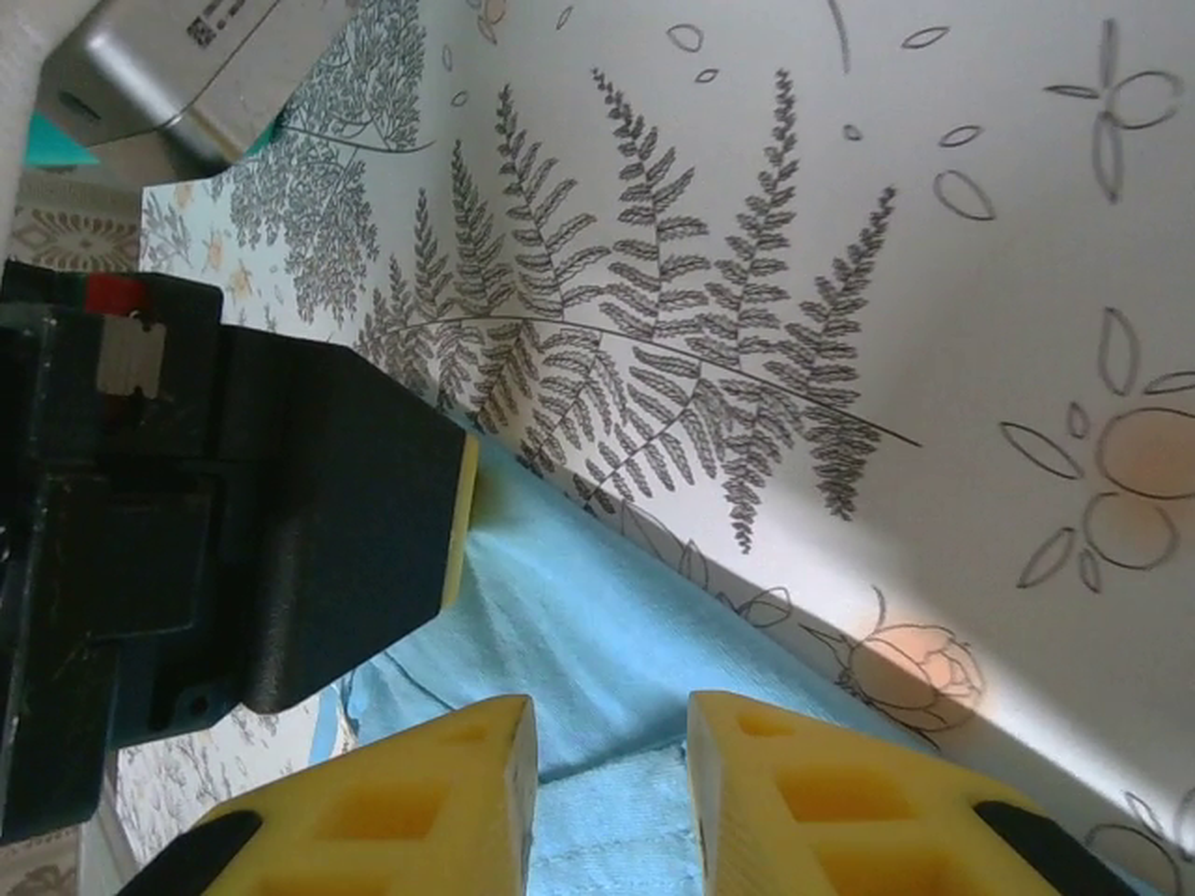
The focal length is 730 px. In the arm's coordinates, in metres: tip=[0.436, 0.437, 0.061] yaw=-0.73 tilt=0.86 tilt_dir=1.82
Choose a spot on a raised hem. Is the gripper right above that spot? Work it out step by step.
Raised hem: at (607, 792)
Where the gripper would land: (771, 659)
Offset right in the image ≈ -0.038 m
Offset up in the image ≈ -0.035 m
Image right, in the arm's axes = (cos(yaw), sin(yaw)) = (cos(-0.73), sin(-0.73)) = (0.745, -0.667)
Image up, in the arm's axes = (-sin(yaw), cos(yaw)) = (0.667, 0.745)
Move = offset right × image right + offset up × image up = -0.038 × (0.745, -0.667) + (-0.035) × (0.667, 0.745) = (-0.052, -0.001) m
New position = tip + move = (0.436, 0.437) + (-0.052, -0.001) = (0.384, 0.436) m
Length of the move = √((-0.052)² + (-0.001)²) = 0.052 m
Lined up (within 0.02 m)? 0.052 ≥ 0.02, so no
